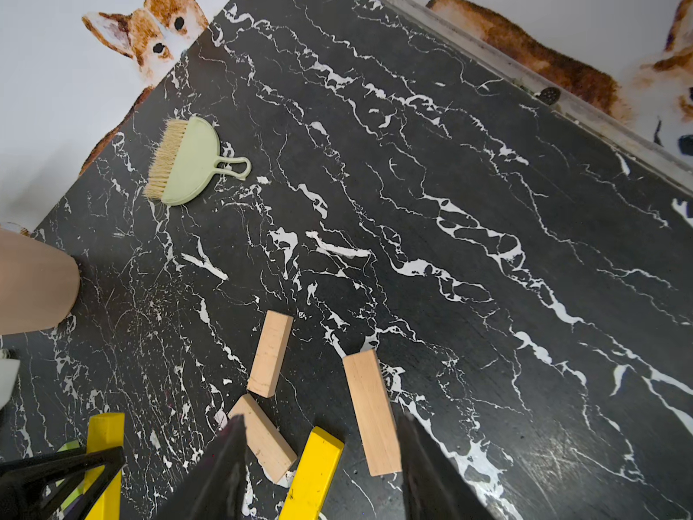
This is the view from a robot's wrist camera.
Prompt: how much distance between gripper fingers and the tan block seen at (370, 414)
Response: 17.0 cm

